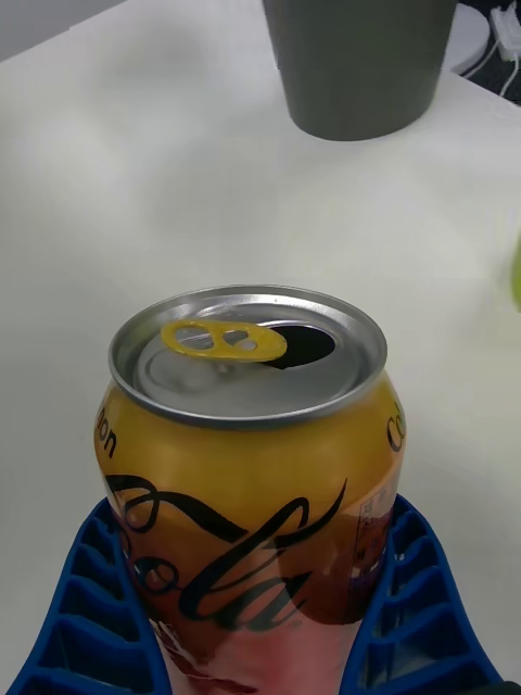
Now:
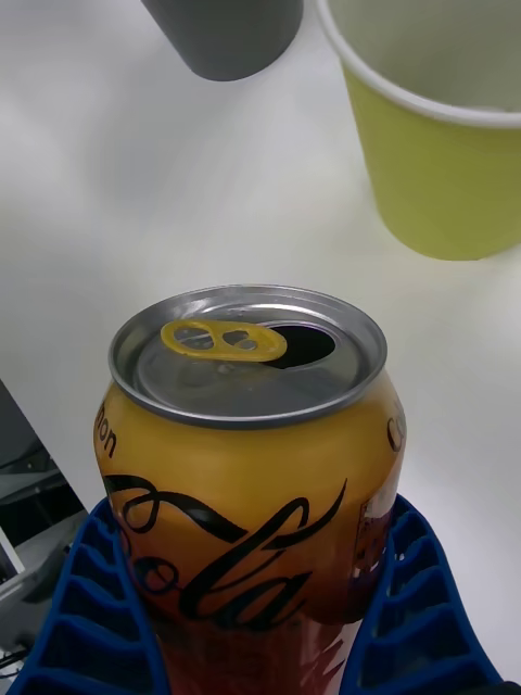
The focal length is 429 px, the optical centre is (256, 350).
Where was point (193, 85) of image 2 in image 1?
[300, 138]
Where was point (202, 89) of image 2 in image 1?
[309, 143]
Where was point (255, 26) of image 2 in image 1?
[395, 78]
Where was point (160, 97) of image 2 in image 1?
[259, 144]
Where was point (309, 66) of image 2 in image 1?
[439, 140]
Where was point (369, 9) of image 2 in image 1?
out of view
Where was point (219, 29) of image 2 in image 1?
[356, 69]
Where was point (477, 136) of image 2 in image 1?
out of view
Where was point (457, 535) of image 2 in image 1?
out of view
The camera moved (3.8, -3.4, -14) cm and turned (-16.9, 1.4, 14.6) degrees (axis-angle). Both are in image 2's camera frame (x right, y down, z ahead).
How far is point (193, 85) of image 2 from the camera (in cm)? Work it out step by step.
In image 1: (300, 138)
Lens distortion: small
Corrected for the turn = (300, 138) rotated by (16.9, -1.4, -14.6) degrees = (212, -56)
Shift in y = -56 - 85 = -141 px
Pixels from centre = -56 - 350 = -406 px
Depth = (focal length × move down - pixels from centre × move ahead) / shift = (429 × (-3.4) - (-406) × (-14)) / (-141) = (-1458.6 - 5684) / (-141) = -7142.6 / (-141) = 50.7 cm
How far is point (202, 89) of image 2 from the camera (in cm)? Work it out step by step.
In image 1: (309, 143)
Lens distortion: small
Corrected for the turn = (309, 143) rotated by (16.9, -1.4, -14.6) degrees = (225, -51)
Shift in y = -51 - 89 = -140 px
Pixels from centre = -51 - 350 = -401 px
Depth = (focal length × move down - pixels from centre × move ahead) / shift = (429 × (-3.4) - (-401) × (-14)) / (-140) = (-1458.6 - 5614) / (-140) = -7072.6 / (-140) = 50.5 cm
